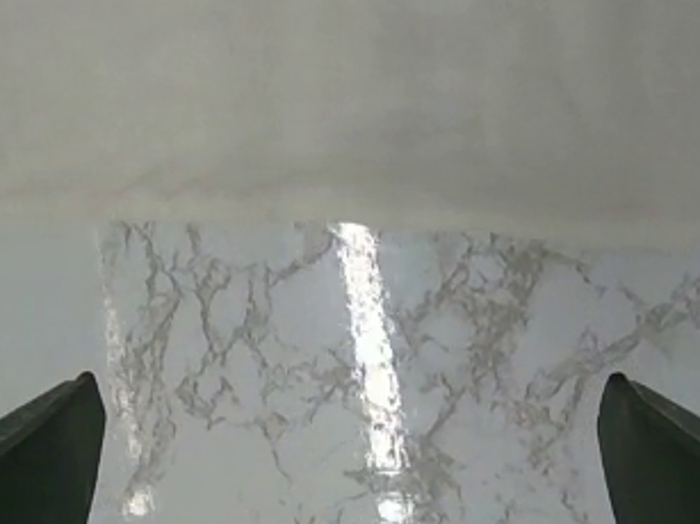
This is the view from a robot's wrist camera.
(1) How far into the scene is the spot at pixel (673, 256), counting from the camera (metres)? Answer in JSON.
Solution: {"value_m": 0.223}
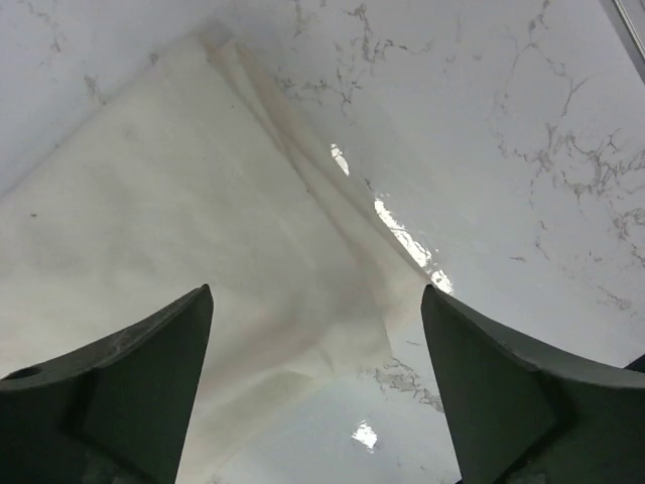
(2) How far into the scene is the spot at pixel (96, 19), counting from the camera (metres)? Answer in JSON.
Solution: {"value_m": 0.170}
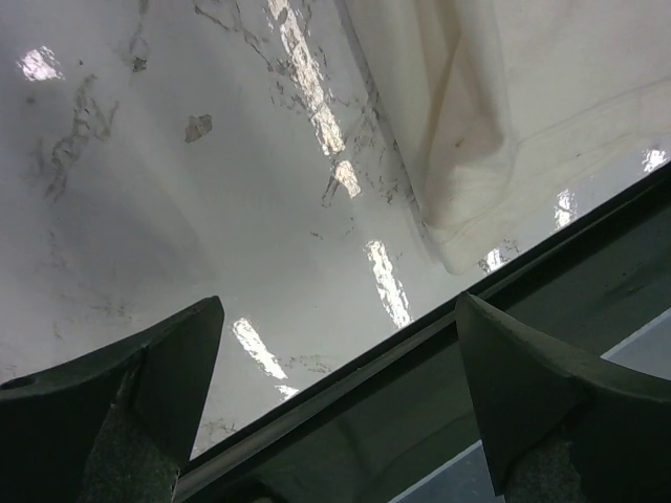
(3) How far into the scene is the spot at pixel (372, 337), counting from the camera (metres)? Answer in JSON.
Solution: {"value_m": 0.216}
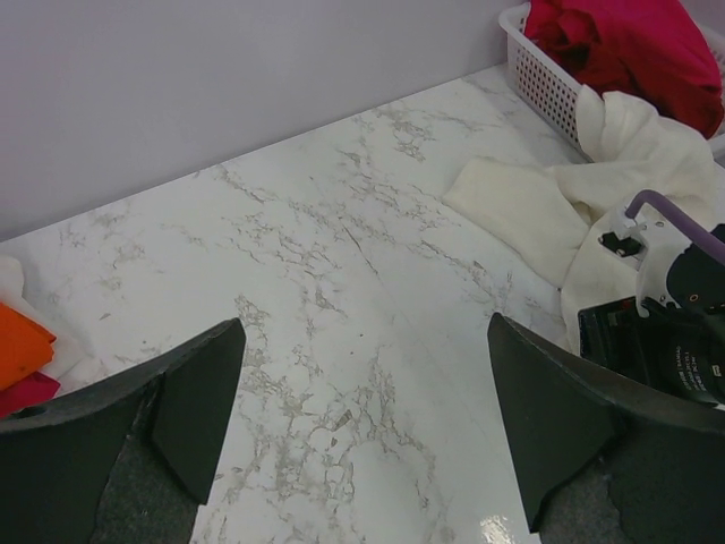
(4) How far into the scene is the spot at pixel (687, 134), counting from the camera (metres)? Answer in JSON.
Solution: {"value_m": 0.476}
